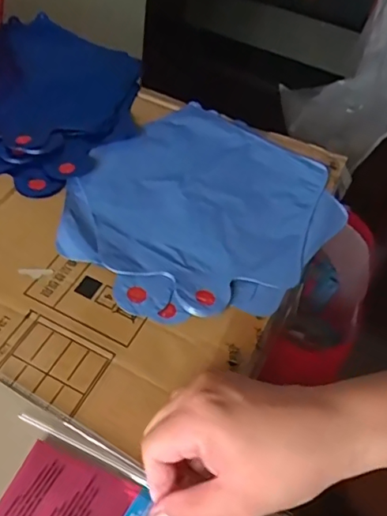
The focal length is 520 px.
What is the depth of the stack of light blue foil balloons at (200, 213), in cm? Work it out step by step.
Opposite edges: (58, 222), (346, 220)
Actual span ≈ 25.3 cm
Apparent span = sqrt((346 - 58)^2 + (222 - 220)^2) = 288 px
Depth = focal length * actual span / apparent span = 520 * 25.3 / 288 = 45.7 cm
